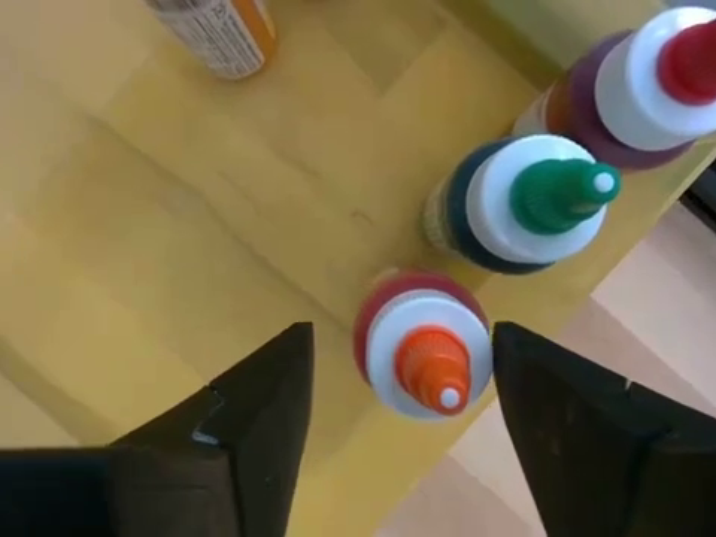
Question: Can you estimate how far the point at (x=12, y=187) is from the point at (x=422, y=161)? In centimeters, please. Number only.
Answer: 17.2

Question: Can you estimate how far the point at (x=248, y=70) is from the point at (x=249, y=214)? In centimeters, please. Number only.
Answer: 5.6

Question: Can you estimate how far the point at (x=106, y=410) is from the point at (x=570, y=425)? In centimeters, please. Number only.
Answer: 19.4

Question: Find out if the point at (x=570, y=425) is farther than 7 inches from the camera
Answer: no

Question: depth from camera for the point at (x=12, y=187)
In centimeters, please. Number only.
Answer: 20.4

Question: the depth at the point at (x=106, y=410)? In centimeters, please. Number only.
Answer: 20.6

